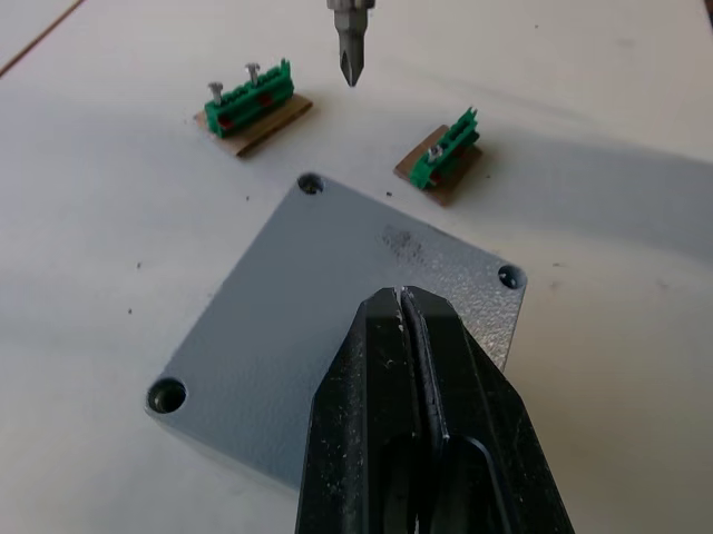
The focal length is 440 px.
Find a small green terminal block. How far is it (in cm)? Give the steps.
Location: (437, 164)
Edges: (438, 141), (457, 161)
Size in the image = √((457 − 438)² + (161 − 141)²) = 28 px
True size ≈ 1.3 cm
Distance = focal length × true size ÷ size in the image = 440 × 1.3 ÷ 28 = 20.4 cm
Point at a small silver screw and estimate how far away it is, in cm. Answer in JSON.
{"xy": [214, 86], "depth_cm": 18.2}
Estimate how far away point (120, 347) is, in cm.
14.9
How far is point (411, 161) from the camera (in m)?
0.210
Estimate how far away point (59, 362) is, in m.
0.143
